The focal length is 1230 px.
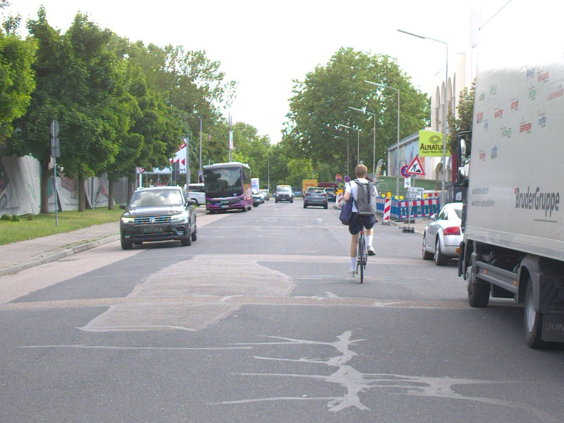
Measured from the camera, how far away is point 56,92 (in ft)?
173

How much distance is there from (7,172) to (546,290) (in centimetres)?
4417

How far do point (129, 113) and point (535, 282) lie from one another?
4308cm

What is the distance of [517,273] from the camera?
12962mm

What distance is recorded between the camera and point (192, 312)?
1468 cm

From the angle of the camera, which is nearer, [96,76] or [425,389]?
[425,389]

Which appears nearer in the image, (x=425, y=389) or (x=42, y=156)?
(x=425, y=389)

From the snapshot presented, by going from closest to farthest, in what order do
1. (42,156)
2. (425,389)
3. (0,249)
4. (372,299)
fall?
(425,389)
(372,299)
(0,249)
(42,156)

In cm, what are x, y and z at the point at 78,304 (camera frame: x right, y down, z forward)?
(-266, 120, 1614)

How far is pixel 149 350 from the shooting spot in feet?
37.2

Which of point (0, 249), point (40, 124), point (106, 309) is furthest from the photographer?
point (40, 124)

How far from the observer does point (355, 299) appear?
656 inches

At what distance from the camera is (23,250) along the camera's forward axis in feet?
101

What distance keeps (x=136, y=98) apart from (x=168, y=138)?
956 centimetres

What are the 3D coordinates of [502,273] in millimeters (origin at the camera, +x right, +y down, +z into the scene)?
(2559, 722, 14282)

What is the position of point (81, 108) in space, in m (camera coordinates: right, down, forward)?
(-8.64, -4.39, 53.10)

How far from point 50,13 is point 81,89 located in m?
3.69

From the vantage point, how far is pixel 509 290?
14.7m

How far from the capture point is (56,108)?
51788 mm

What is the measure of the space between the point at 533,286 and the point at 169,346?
3.73m

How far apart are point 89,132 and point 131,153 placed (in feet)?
37.0

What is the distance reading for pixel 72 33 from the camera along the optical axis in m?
53.7

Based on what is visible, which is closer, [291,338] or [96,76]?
[291,338]
